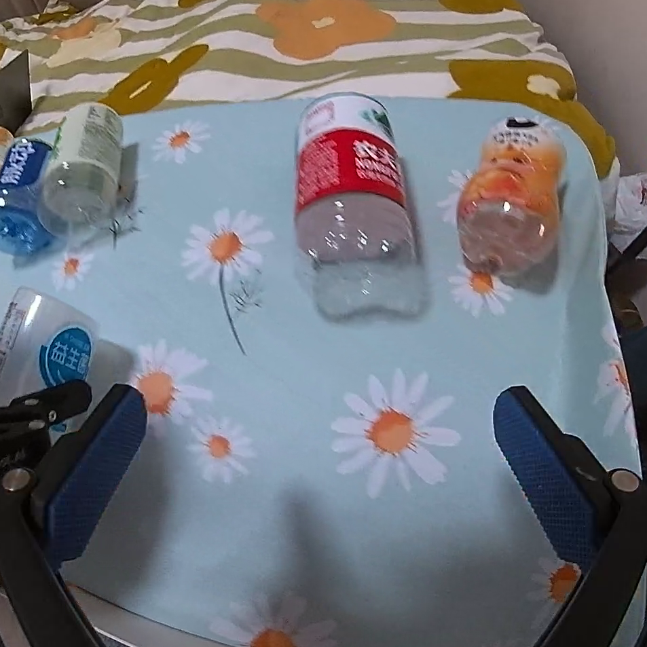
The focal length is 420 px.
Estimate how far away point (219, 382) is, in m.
0.22
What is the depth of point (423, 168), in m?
0.28
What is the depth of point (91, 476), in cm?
7.5
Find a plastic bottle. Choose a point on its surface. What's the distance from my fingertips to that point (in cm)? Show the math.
Where the fingertips would meet: at (319, 387), depth ≈ 12.9 cm
Plastic bottle: at (354, 231), depth ≈ 20.9 cm
Forward = object depth - fingertip depth = 20.9 - 12.9 = 8.0 cm
Right of the fingertips ≈ 1.8 cm
Down from the fingertips ≈ -5.7 cm
Straight-line distance = sqrt(forward^2 + right^2 + down^2) = sqrt(8.0^2 + 1.8^2 + (-5.7)^2) = 10.0 cm
